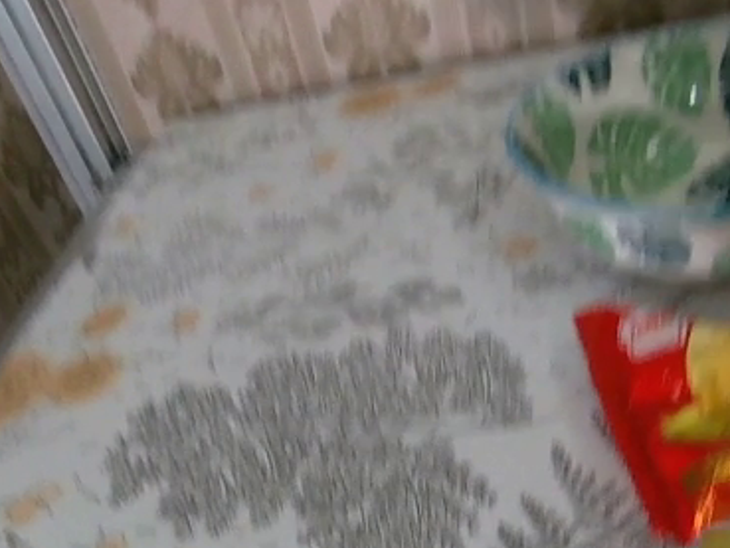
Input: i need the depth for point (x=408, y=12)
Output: 476 millimeters from the camera.
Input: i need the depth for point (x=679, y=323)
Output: 234 millimeters from the camera.
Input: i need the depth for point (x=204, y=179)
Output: 443 millimeters from the camera.
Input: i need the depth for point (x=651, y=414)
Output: 218 millimeters from the camera.
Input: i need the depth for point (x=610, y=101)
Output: 318 millimeters from the camera.
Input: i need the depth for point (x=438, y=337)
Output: 292 millimeters from the camera.
